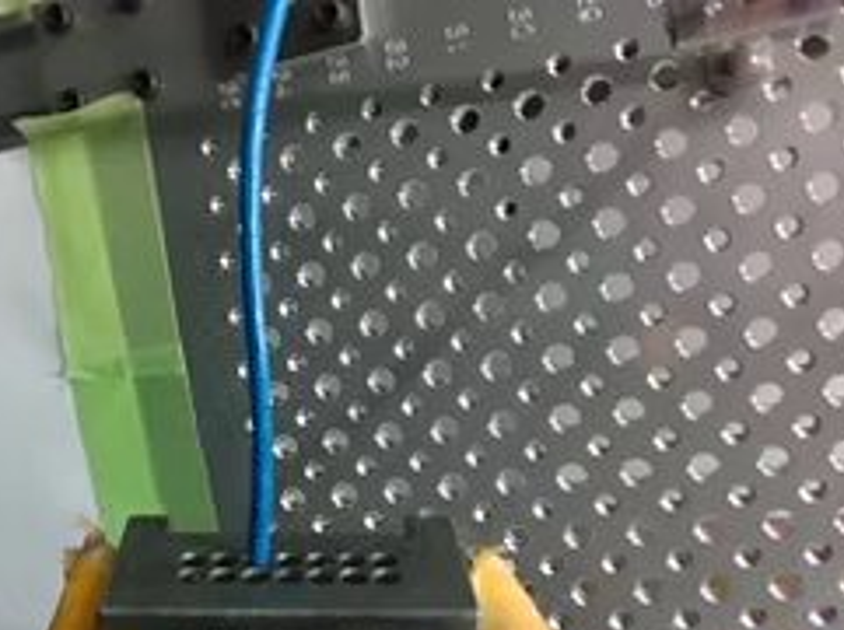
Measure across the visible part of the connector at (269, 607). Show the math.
Actual size ~ 4.0 cm
Edges: (103, 607), (474, 607)
Apparent size = 474 - 103 = 371 px
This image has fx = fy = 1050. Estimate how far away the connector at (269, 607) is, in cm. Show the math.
Depth = focal length * actual size / apparent size = 1050 * 4.0 / 371 = 11.3 cm
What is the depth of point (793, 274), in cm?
31.5
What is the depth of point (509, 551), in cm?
36.4
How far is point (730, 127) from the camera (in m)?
0.31
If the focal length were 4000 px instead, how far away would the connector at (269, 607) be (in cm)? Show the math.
Depth = focal length * actual size / apparent size = 4000 * 4.0 / 371 = 43.1 cm
